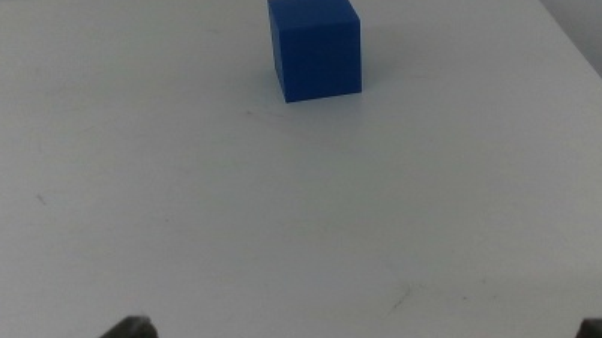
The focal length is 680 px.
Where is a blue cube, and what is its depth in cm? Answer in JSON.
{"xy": [317, 36], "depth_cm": 42.2}
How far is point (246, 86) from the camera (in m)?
0.469
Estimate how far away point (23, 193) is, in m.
0.380
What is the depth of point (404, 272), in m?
0.317
